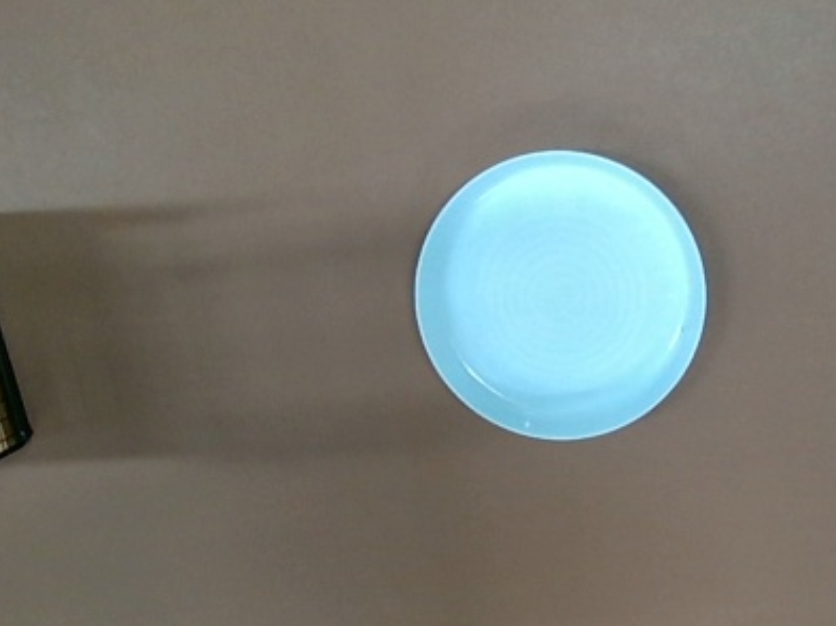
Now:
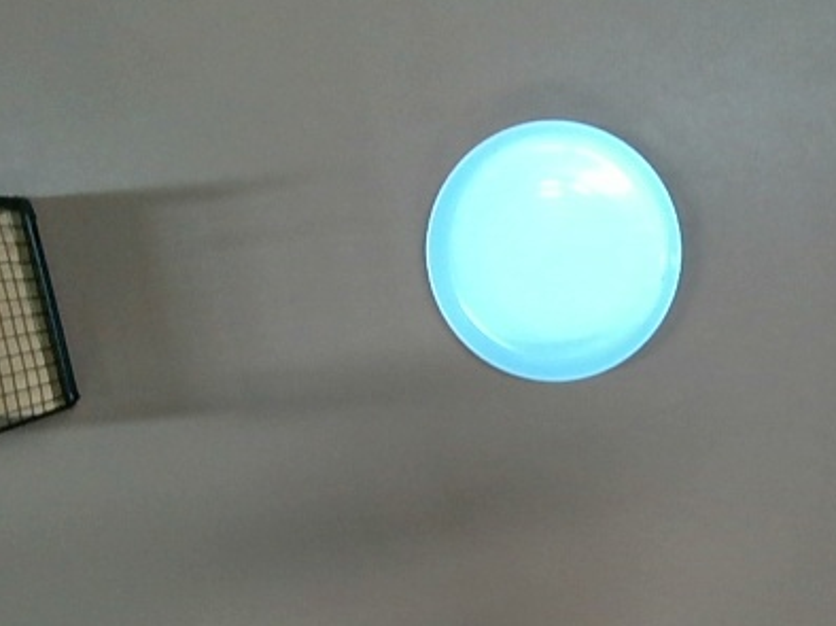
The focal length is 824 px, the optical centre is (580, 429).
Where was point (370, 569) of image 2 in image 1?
[353, 621]
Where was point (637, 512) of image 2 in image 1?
[643, 573]
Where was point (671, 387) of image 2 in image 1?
[686, 445]
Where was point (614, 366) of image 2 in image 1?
[627, 423]
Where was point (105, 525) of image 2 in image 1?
[66, 566]
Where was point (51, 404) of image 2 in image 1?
[2, 445]
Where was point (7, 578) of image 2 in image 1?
out of view
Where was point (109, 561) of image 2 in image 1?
[73, 602]
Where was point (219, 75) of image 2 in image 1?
[178, 81]
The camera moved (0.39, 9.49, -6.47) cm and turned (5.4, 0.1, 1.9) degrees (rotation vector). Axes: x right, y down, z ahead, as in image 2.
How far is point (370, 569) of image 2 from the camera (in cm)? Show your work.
Match in image 1: (353, 621)
Lens distortion: small
Without the rotation = (353, 621) rotated by (-5.4, -0.1, -1.9) degrees = (353, 713)
Parallax in y = 713 - 569 = 144 px
Pixels from centre = 713 - 429 = 284 px
Depth = (focal length * move down - pixels from centre * move ahead) / parallax = (824 * 9.49 - 284 * (-6.47)) / 144 = (7819.76 - (-1837.48)) / 144 = 9657.24 / 144 = 67.1 cm
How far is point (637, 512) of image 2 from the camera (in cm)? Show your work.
Match in image 1: (643, 573)
Lens distortion: small
Without the rotation = (643, 573) rotated by (-5.4, -0.1, -1.9) degrees = (649, 652)
Parallax in y = 652 - 512 = 140 px
Pixels from centre = 652 - 429 = 223 px
Depth = (focal length * move down - pixels from centre * move ahead) / parallax = (824 * 9.49 - 223 * (-6.47)) / 140 = (7819.76 - (-1442.81)) / 140 = 9262.57 / 140 = 66.2 cm
